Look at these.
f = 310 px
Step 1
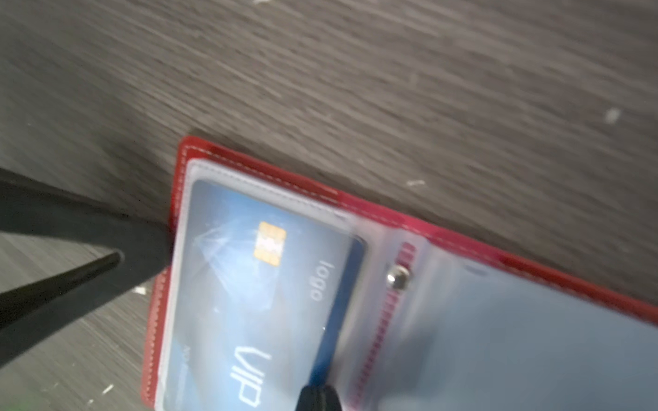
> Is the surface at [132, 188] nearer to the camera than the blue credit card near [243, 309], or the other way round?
The closer one is the blue credit card near [243, 309].
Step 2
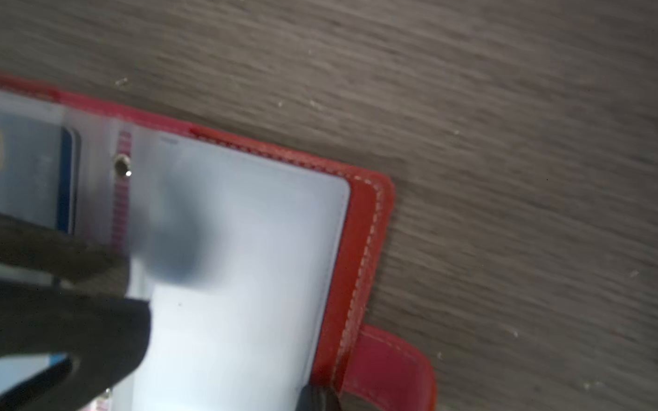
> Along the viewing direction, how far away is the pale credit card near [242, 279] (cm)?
It's about 8.7 cm away.
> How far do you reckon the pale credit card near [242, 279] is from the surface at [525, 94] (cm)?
About 8.6 cm.
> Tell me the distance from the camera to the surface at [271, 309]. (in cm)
About 8.8 cm from the camera.
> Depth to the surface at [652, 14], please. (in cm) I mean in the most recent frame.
7.2 cm.
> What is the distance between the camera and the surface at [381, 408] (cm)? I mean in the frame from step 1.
Looks like 8.9 cm.
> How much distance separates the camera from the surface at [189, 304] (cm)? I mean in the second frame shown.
Depth: 8.9 cm.
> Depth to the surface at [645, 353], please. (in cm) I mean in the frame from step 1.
Looks like 6.9 cm.
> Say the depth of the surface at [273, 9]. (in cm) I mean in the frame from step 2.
It's roughly 8.4 cm from the lens.
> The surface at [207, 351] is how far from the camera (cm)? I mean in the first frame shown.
I'd estimate 10.1 cm.
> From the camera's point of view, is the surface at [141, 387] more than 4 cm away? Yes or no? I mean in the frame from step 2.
Yes
